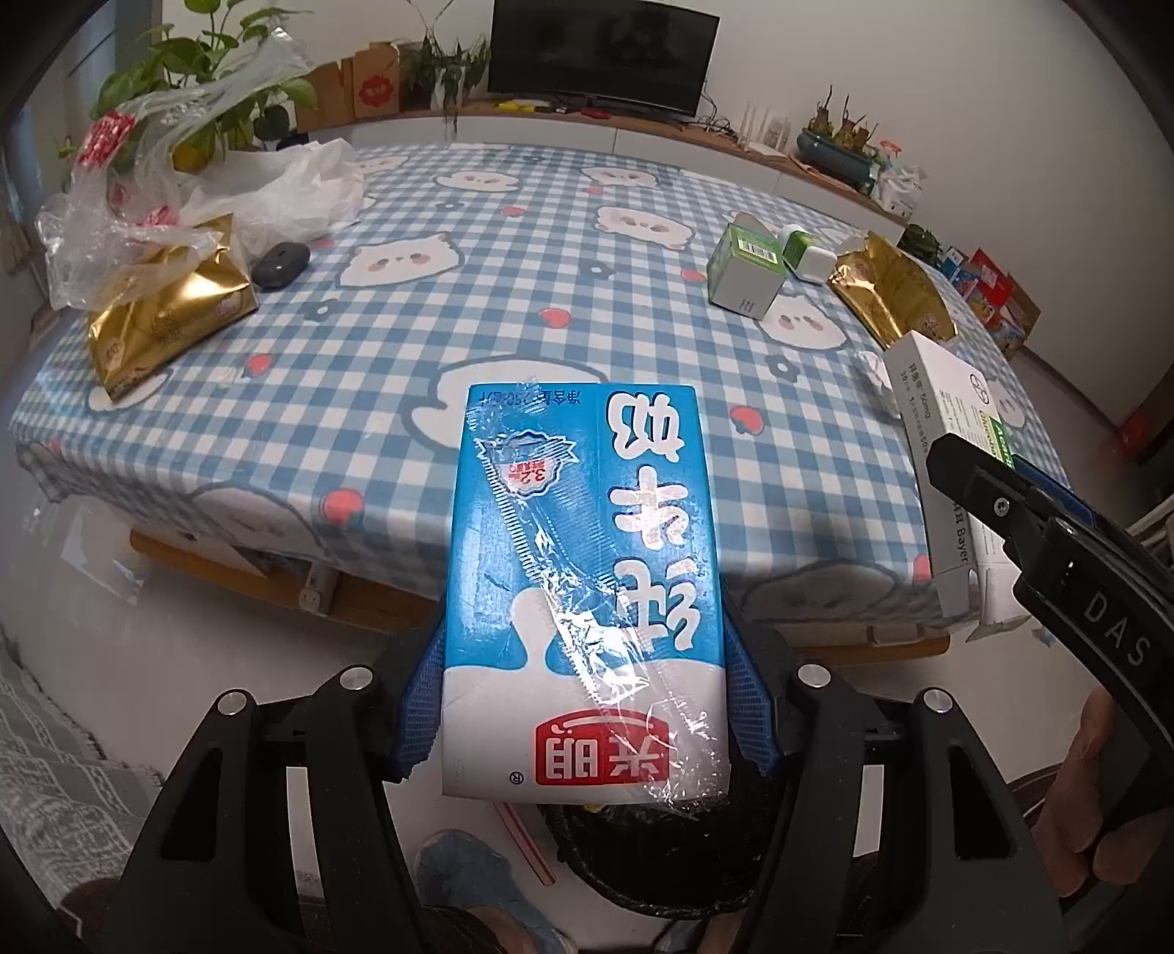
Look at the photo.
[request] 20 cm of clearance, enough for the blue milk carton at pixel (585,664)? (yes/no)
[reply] yes
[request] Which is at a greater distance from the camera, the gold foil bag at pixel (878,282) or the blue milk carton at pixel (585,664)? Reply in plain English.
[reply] Of the gold foil bag at pixel (878,282) and the blue milk carton at pixel (585,664), the one farther from the camera is the gold foil bag.
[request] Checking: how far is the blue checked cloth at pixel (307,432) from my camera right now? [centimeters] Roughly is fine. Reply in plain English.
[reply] The blue checked cloth at pixel (307,432) sits 22 cm from the camera.
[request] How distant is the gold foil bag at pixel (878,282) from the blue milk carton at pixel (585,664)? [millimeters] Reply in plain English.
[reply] The Euclidean distance from the blue milk carton at pixel (585,664) to the gold foil bag at pixel (878,282) measures 496 mm.
